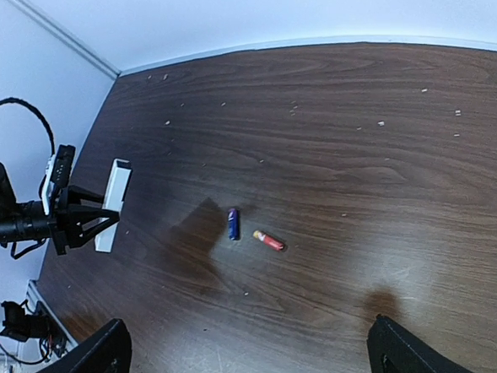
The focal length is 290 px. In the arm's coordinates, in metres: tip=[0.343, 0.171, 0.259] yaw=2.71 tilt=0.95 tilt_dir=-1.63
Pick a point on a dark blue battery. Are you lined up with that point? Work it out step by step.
Dark blue battery: pixel (233, 213)
Going straight down, the gripper lands at: (351, 316)
Gap right in the image ≈ -0.146 m
Gap up in the image ≈ 0.151 m
Image right, in the arm's axes = (cos(yaw), sin(yaw)) = (cos(2.71), sin(2.71)) = (-0.908, 0.418)
Image up, in the arm's axes = (-sin(yaw), cos(yaw)) = (-0.418, -0.908)
Move = gap right · image right + gap up · image up = -0.146 · (-0.908, 0.418) + 0.151 · (-0.418, -0.908) = (0.069, -0.198) m
New position = tip + move = (0.343, 0.171) + (0.069, -0.198) = (0.412, -0.027) m
Length of the move = √(0.069² + (-0.198)²) = 0.210 m
Lined up (within 0.02 m)? 0.210 ≥ 0.02, so no
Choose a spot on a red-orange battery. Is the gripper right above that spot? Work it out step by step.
Red-orange battery: pixel (267, 239)
Going straight down, the gripper lands at: (351, 316)
Gap right in the image ≈ -0.096 m
Gap up in the image ≈ 0.106 m
Image right, in the arm's axes = (cos(yaw), sin(yaw)) = (cos(2.71), sin(2.71)) = (-0.908, 0.418)
Image up, in the arm's axes = (-sin(yaw), cos(yaw)) = (-0.418, -0.908)
Move = gap right · image right + gap up · image up = -0.096 · (-0.908, 0.418) + 0.106 · (-0.418, -0.908) = (0.043, -0.136) m
New position = tip + move = (0.343, 0.171) + (0.043, -0.136) = (0.386, 0.035) m
Length of the move = √(0.043² + (-0.136)²) = 0.143 m
Lined up (within 0.02 m)? 0.143 ≥ 0.02, so no
